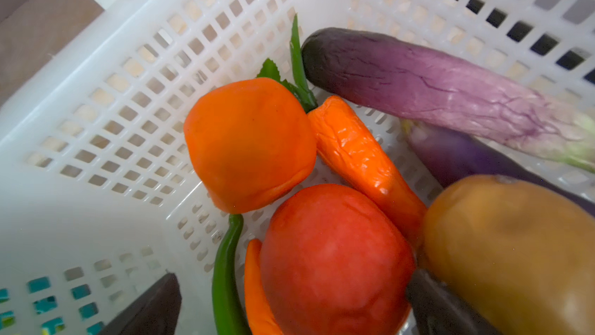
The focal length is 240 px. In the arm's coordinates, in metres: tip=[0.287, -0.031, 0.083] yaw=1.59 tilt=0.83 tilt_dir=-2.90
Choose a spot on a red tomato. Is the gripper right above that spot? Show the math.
Red tomato: pixel (335, 268)
Spot straight below the gripper: (293, 282)
Offset right in the picture: about 0.018 m
Offset up in the picture: about 0.005 m
Picture right, in the arm's axes = (cos(yaw), sin(yaw)) = (cos(1.59), sin(1.59)) = (-0.019, 1.000)
Picture up, in the arm's axes = (-sin(yaw), cos(yaw)) = (-1.000, -0.019)
Move = offset right * picture right + offset up * picture up = 0.018 * (-0.019, 1.000) + 0.005 * (-1.000, -0.019) = (-0.005, 0.018) m
Target = tip + move = (0.287, -0.031) + (-0.005, 0.018) = (0.282, -0.013) m
Distance to move = sqrt((-0.005)^2 + 0.018^2) = 0.019 m
Lined up (within 0.02 m)? 0.019 < 0.02, so yes
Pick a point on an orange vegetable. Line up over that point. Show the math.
Orange vegetable: pixel (248, 144)
Spot straight below the gripper: (293, 282)
Offset right in the picture: about -0.020 m
Offset up in the picture: about 0.054 m
Picture right, in the arm's axes = (cos(yaw), sin(yaw)) = (cos(1.59), sin(1.59)) = (-0.019, 1.000)
Picture up, in the arm's axes = (-sin(yaw), cos(yaw)) = (-1.000, -0.019)
Move = offset right * picture right + offset up * picture up = -0.020 * (-0.019, 1.000) + 0.054 * (-1.000, -0.019) = (-0.054, -0.021) m
Target = tip + move = (0.287, -0.031) + (-0.054, -0.021) = (0.233, -0.052) m
Distance to move = sqrt((-0.054)^2 + (-0.021)^2) = 0.058 m
Lined up to begin with (within 0.02 m)? 0.058 >= 0.02, so no
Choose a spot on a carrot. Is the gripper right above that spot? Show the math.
Carrot: pixel (365, 163)
Spot straight below the gripper: (293, 282)
Offset right in the picture: about 0.036 m
Offset up in the picture: about 0.053 m
Picture right, in the arm's axes = (cos(yaw), sin(yaw)) = (cos(1.59), sin(1.59)) = (-0.019, 1.000)
Picture up, in the arm's axes = (-sin(yaw), cos(yaw)) = (-1.000, -0.019)
Move = offset right * picture right + offset up * picture up = 0.036 * (-0.019, 1.000) + 0.053 * (-1.000, -0.019) = (-0.054, 0.035) m
Target = tip + move = (0.287, -0.031) + (-0.054, 0.035) = (0.233, 0.004) m
Distance to move = sqrt((-0.054)^2 + 0.035^2) = 0.064 m
Lined up (within 0.02 m)? 0.064 >= 0.02, so no
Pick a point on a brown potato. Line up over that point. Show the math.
Brown potato: pixel (522, 268)
Spot straight below the gripper: (293, 282)
Offset right in the picture: about 0.075 m
Offset up in the picture: about 0.007 m
Picture right, in the arm's axes = (cos(yaw), sin(yaw)) = (cos(1.59), sin(1.59)) = (-0.019, 1.000)
Picture up, in the arm's axes = (-sin(yaw), cos(yaw)) = (-1.000, -0.019)
Move = offset right * picture right + offset up * picture up = 0.075 * (-0.019, 1.000) + 0.007 * (-1.000, -0.019) = (-0.008, 0.075) m
Target = tip + move = (0.287, -0.031) + (-0.008, 0.075) = (0.279, 0.044) m
Distance to move = sqrt((-0.008)^2 + 0.075^2) = 0.075 m
Lined up to begin with (within 0.02 m)? 0.075 >= 0.02, so no
